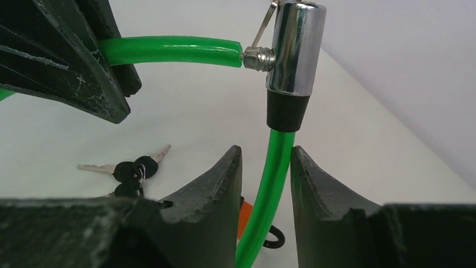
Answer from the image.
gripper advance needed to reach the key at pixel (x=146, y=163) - 0.062 meters
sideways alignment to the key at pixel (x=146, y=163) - Left 0.116 meters
